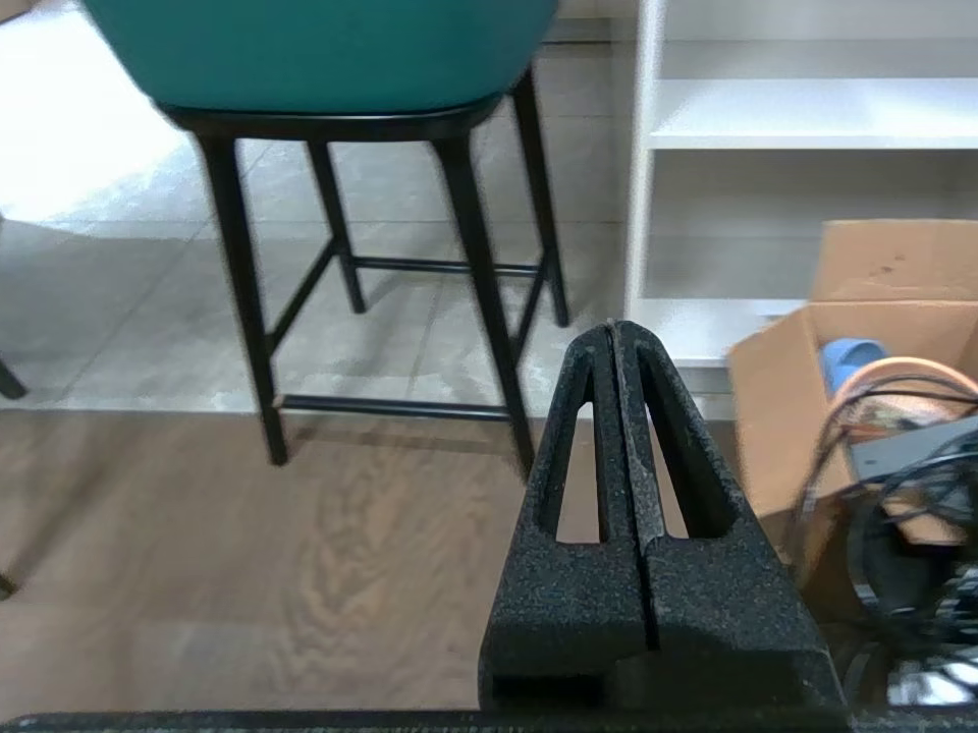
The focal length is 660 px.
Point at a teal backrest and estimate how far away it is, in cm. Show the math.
Pixel: (334, 57)
Endpoints: (119, 57), (530, 57)
Size in pixels = 530 − 119 = 411 px
Actual size ≈ 36.3 cm
Depth = focal length × actual size / size in pixels = 660 × 36.3 / 411 = 58.3 cm
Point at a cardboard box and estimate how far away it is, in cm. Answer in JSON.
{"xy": [909, 273], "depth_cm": 83.5}
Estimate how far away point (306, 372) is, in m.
1.127
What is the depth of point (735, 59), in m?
0.893
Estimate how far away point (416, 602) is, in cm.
82.0
